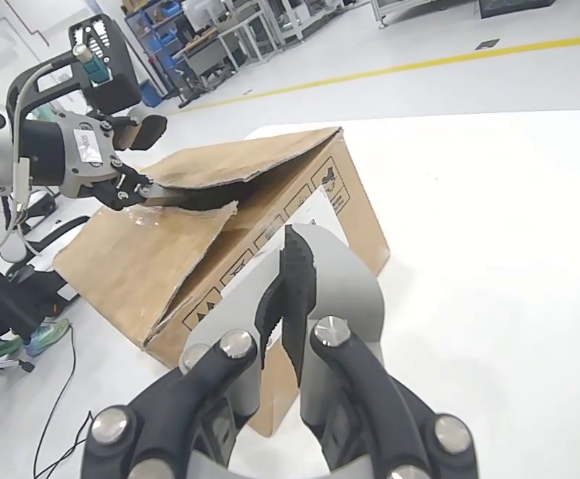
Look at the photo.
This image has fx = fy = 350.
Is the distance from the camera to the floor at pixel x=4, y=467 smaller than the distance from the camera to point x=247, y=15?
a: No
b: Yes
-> b
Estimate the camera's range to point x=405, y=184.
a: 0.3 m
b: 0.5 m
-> b
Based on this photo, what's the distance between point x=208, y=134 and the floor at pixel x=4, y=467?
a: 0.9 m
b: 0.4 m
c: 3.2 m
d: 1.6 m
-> c
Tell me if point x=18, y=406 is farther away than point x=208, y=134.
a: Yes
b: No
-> b
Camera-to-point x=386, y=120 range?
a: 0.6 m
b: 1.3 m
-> a
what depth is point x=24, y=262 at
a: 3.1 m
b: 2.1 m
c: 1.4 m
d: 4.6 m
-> b
